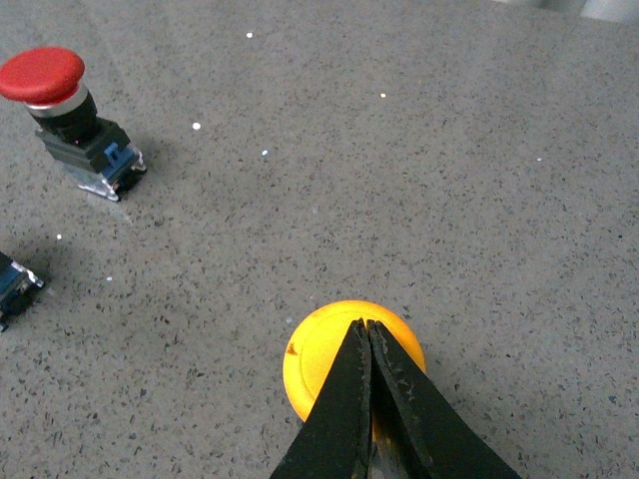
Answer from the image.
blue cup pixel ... Not visible.
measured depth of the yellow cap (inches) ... 4.2
